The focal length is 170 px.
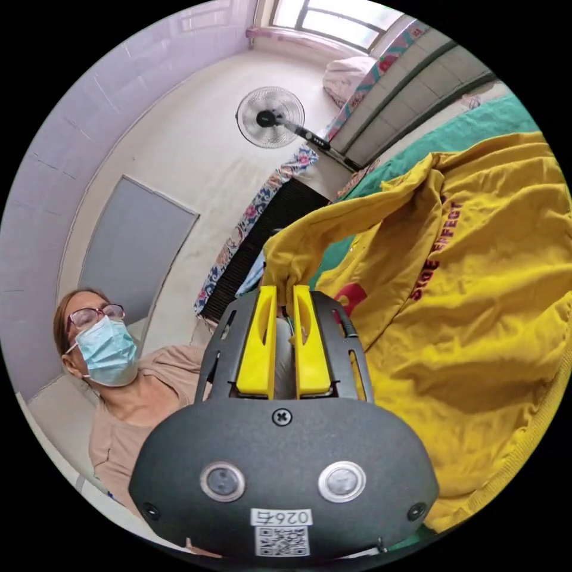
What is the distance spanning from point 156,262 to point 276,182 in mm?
1427

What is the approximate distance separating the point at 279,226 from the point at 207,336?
4.104 feet

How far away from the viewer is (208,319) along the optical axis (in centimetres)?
140.9

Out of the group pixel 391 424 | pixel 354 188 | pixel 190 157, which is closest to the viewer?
pixel 391 424

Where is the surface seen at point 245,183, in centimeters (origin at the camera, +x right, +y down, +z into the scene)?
(-41.6, -105.8, 141.0)

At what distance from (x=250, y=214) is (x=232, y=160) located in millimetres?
731

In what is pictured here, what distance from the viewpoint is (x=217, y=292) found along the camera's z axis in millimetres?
1395

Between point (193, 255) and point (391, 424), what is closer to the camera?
point (391, 424)

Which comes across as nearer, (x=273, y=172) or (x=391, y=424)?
(x=391, y=424)

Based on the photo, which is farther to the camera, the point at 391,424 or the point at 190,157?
the point at 190,157

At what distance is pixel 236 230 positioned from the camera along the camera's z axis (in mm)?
1353

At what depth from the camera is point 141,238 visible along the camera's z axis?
1.342m

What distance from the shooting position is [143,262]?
4.497 feet

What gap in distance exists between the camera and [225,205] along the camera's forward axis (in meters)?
1.418

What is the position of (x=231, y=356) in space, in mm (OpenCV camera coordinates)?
(-26, 29, 71)

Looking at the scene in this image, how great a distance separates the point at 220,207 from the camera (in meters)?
1.415

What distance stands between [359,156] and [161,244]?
7.284 ft

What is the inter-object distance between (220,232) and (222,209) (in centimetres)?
23.2

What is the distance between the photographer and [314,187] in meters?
1.435

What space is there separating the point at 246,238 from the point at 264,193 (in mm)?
441

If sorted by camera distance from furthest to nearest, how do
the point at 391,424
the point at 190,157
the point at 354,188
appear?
the point at 190,157 → the point at 354,188 → the point at 391,424

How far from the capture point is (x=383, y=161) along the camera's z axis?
66.1cm

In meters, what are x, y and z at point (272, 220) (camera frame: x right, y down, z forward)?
(-0.131, -0.613, 1.369)
